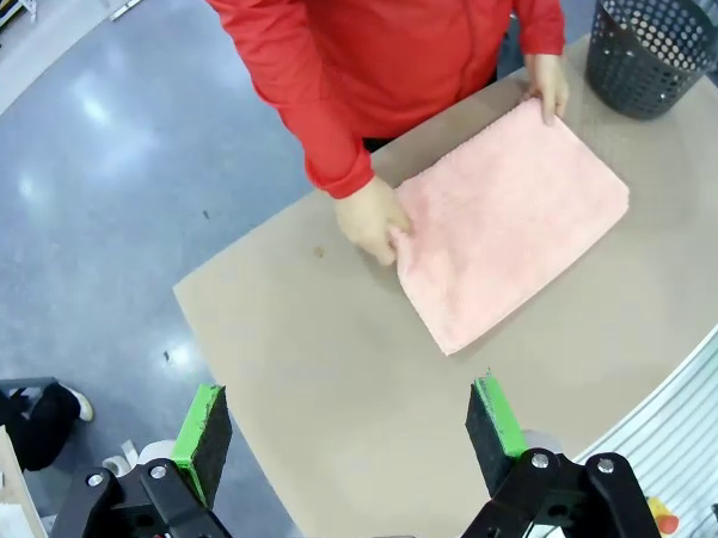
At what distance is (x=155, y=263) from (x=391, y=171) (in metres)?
1.428

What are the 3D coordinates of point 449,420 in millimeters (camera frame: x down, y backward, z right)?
(224, -606, 135)

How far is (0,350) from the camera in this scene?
6.018 feet

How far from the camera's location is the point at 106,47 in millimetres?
2324

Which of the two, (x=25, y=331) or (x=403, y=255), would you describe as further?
(x=25, y=331)

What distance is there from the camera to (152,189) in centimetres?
188.9

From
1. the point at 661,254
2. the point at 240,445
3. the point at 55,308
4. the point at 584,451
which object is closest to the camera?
the point at 584,451

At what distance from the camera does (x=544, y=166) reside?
659 mm

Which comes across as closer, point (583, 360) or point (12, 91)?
point (583, 360)

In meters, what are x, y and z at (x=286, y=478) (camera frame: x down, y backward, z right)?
(0.329, -0.617, -0.113)

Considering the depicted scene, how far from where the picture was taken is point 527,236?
64.3 centimetres

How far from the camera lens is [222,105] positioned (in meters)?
1.952

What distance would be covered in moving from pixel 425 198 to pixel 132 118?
6.772 ft

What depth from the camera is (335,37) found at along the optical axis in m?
0.568

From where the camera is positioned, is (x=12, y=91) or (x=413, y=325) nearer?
(x=413, y=325)

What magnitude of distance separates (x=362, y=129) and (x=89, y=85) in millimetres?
2444

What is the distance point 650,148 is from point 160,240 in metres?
1.838

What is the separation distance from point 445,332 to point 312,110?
14.16 inches

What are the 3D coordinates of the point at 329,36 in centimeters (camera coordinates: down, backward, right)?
(-34.0, -57.0, -4.2)

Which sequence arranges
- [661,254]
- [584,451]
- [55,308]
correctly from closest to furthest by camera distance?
[584,451] < [661,254] < [55,308]

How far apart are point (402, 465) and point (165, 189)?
5.704 ft

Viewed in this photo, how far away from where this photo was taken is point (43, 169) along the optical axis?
2.101 m

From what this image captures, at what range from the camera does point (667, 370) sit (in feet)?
1.845
